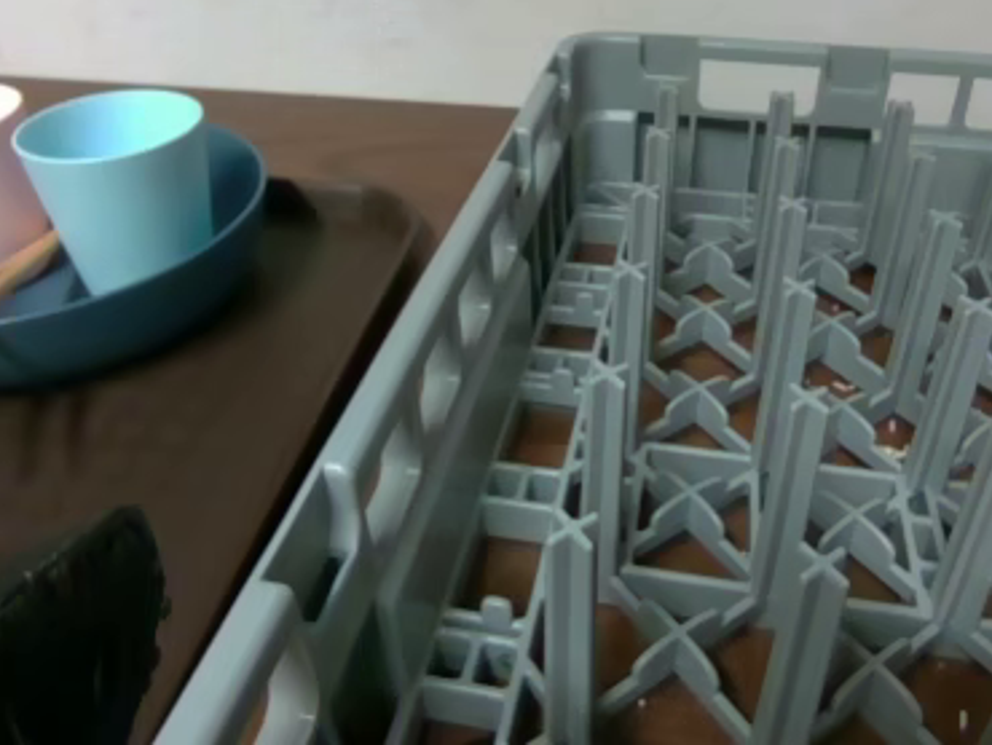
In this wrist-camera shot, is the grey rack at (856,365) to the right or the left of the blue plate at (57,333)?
right
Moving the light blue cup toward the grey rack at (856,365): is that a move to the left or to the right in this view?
right
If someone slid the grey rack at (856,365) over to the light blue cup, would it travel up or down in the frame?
up
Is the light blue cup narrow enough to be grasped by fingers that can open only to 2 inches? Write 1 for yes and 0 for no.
0
